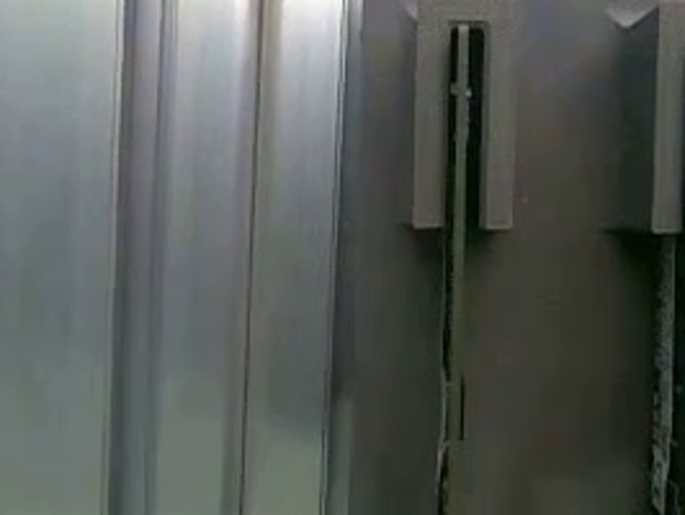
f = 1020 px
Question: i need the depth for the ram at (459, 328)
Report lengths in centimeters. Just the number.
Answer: 15.4

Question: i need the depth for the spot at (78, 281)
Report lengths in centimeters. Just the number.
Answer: 18.6

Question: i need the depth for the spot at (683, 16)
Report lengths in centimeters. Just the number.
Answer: 14.9

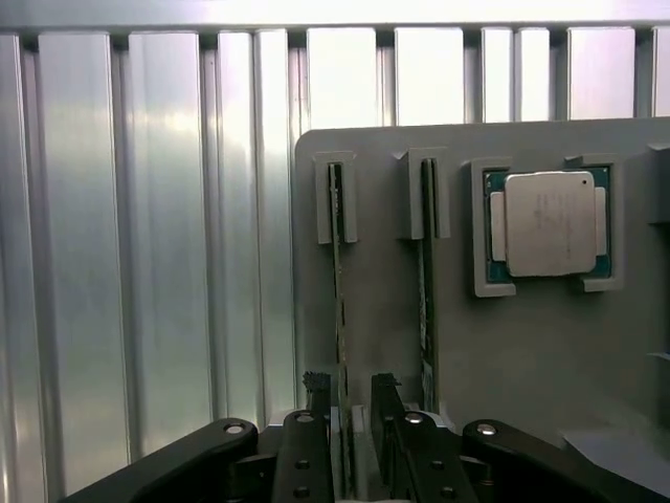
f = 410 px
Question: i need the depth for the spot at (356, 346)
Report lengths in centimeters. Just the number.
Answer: 18.3

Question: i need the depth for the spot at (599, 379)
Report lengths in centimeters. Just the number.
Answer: 18.7

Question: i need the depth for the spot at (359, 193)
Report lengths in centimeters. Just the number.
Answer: 18.1

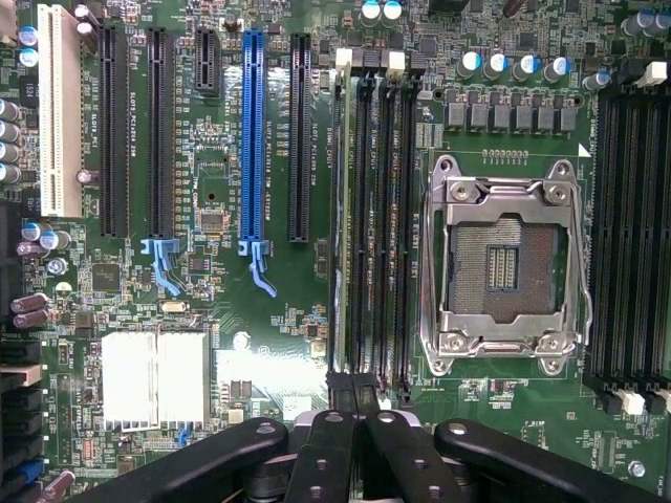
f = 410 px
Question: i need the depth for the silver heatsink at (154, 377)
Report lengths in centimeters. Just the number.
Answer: 18.2

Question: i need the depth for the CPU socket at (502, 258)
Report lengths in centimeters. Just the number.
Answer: 19.3

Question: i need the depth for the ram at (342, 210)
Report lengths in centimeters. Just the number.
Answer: 18.6

